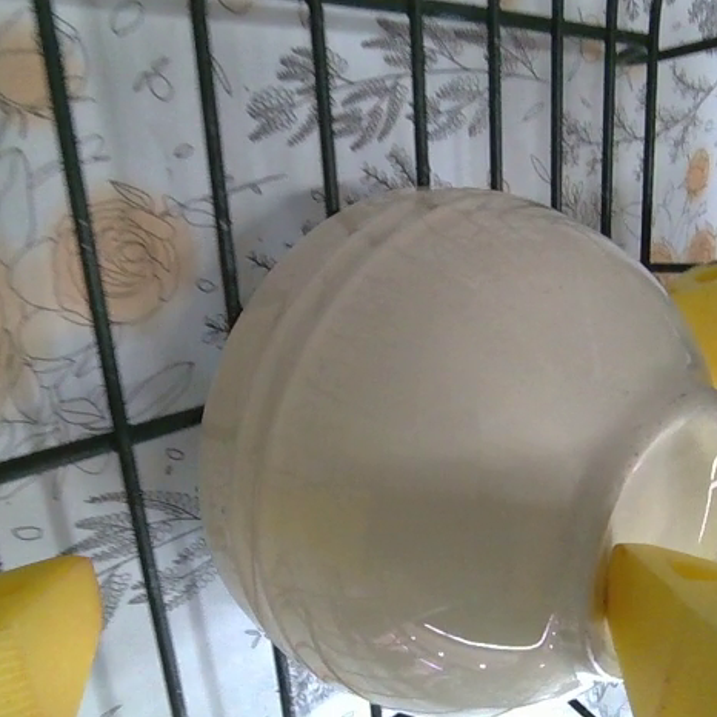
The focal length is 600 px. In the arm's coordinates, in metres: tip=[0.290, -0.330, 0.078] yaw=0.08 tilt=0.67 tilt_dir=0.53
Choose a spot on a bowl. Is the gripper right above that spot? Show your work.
Bowl: at (437, 453)
Spot straight below the gripper: (346, 580)
Gap right in the image ≈ 0.012 m
Gap up in the image ≈ 0.021 m
Image right, in the arm's axes = (cos(yaw), sin(yaw)) = (cos(0.08), sin(0.08)) = (0.997, 0.080)
Image up, in the arm's axes = (-sin(yaw), cos(yaw)) = (-0.080, 0.997)
Move = gap right × image right + gap up × image up = 0.012 × (0.997, 0.080) + 0.021 × (-0.080, 0.997) = (0.010, 0.022) m
Target = tip + move = (0.290, -0.330) + (0.010, 0.022) = (0.300, -0.308) m
Distance to move = √(0.010² + 0.022²) = 0.024 m
Lined up (within 0.02 m)? 0.024 ≥ 0.02, so no
